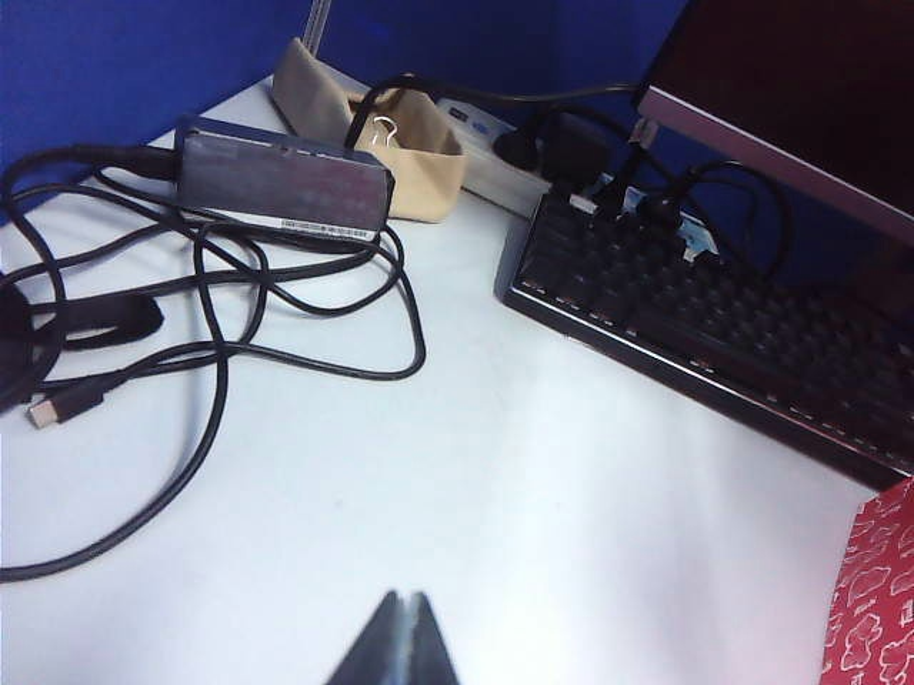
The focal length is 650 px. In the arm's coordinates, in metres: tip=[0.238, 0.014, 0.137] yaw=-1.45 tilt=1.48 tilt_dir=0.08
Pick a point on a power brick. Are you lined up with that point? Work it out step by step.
Power brick: at (279, 184)
Spot straight below the gripper: below the picture
Error right in the picture: about -0.071 m
Error up in the picture: about 0.269 m
Picture right, in the arm's axes = (cos(yaw), sin(yaw)) = (cos(-1.45), sin(-1.45)) = (0.121, -0.993)
Picture up, in the arm's axes = (-sin(yaw), cos(yaw)) = (0.993, 0.121)
Move = error right * picture right + error up * picture up = -0.071 * (0.121, -0.993) + 0.269 * (0.993, 0.121) = (0.259, 0.103) m
Goal = tip + move = (0.238, 0.014) + (0.259, 0.103) = (0.497, 0.117) m
Distance to move = sqrt(0.259^2 + 0.103^2) = 0.279 m
Lined up (within 0.02 m)? 0.279 >= 0.02, so no
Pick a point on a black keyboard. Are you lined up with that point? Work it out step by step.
Black keyboard: at (714, 321)
Spot straight below the gripper: below the picture
Error right in the picture: about 0.215 m
Error up in the picture: about 0.311 m
Picture right, in the arm's axes = (cos(yaw), sin(yaw)) = (cos(-1.45), sin(-1.45)) = (0.121, -0.993)
Picture up, in the arm's axes = (-sin(yaw), cos(yaw)) = (0.993, 0.121)
Move = error right * picture right + error up * picture up = 0.215 * (0.121, -0.993) + 0.311 * (0.993, 0.121) = (0.335, -0.176) m
Goal = tip + move = (0.238, 0.014) + (0.335, -0.176) = (0.573, -0.162) m
Distance to move = sqrt(0.335^2 + (-0.176)^2) = 0.378 m
Lined up (within 0.02 m)? 0.378 >= 0.02, so no
